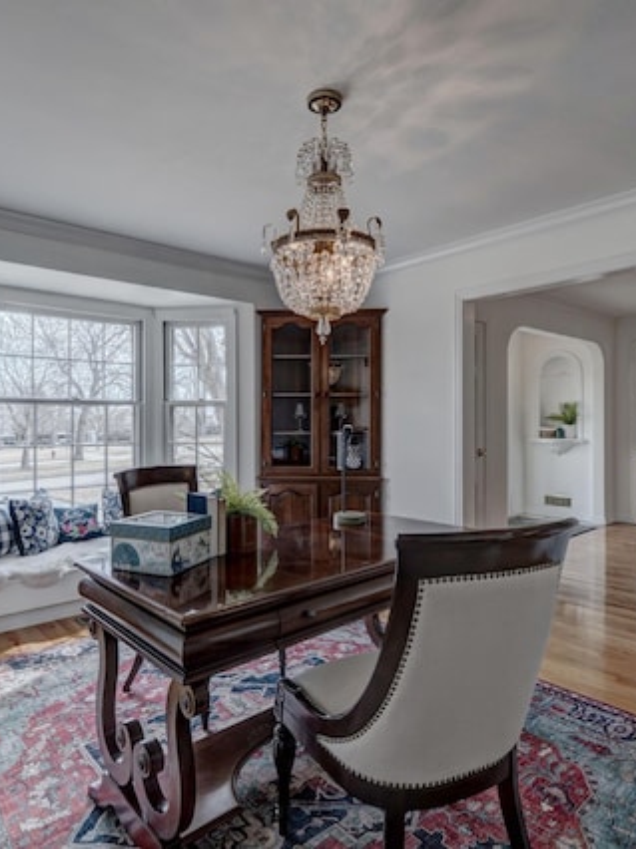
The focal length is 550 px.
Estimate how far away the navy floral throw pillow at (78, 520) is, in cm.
400.8
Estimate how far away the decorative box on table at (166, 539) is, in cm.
178.6
